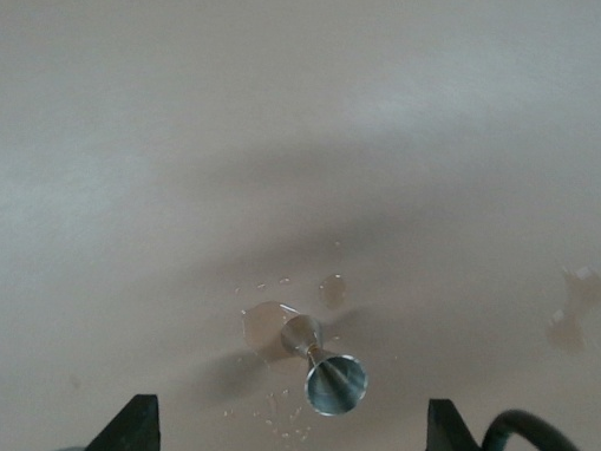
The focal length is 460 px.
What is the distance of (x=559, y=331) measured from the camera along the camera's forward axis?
52.3cm

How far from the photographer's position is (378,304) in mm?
465

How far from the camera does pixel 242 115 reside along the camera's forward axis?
0.416 metres

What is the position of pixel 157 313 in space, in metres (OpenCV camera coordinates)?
(-0.128, 0.080, 0.415)

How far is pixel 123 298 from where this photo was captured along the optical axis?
0.407 m

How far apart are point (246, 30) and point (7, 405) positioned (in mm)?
384

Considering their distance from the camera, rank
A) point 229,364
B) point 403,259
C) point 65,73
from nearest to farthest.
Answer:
point 65,73
point 229,364
point 403,259

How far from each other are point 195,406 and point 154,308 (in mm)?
104

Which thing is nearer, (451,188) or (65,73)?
(65,73)

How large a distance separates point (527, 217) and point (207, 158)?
34.8 centimetres

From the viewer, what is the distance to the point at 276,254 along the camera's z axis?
0.435 meters

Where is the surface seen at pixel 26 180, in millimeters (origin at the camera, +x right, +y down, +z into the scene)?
(-222, -36, 381)

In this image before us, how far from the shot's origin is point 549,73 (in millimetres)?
485

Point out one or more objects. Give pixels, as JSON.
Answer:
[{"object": "stemmed glass", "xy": [333, 383]}]

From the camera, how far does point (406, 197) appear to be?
46.1 cm

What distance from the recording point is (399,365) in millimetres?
478

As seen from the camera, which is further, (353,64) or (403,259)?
(403,259)

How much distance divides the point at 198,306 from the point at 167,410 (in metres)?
0.104
